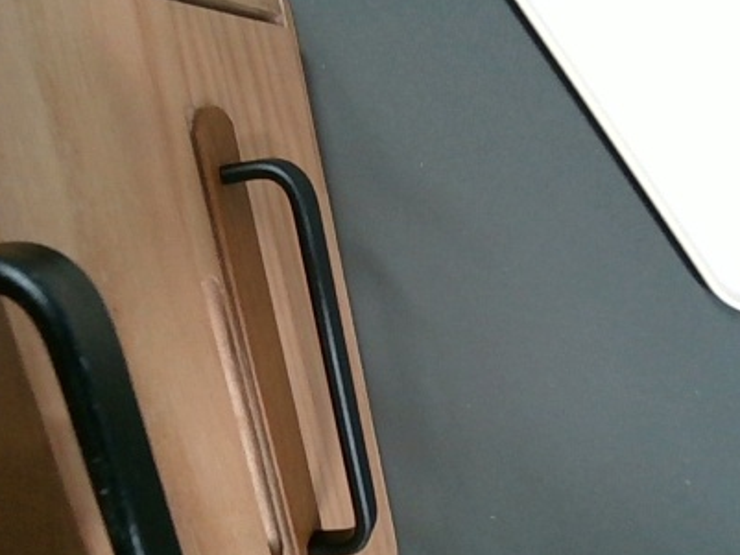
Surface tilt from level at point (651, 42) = 1 degree
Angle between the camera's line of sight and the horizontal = 70 degrees
